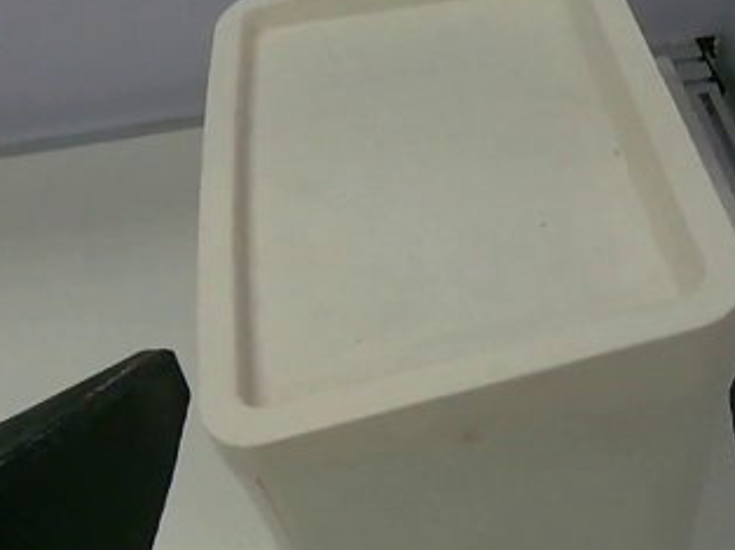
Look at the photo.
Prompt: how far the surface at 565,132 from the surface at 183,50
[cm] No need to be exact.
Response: 49

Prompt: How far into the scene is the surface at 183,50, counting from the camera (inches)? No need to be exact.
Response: 31

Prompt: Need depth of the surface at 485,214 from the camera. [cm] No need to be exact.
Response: 37

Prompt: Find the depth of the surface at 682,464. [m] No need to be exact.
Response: 0.35

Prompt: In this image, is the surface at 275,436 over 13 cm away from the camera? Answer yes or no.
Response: yes

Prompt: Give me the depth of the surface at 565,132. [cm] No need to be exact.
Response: 39

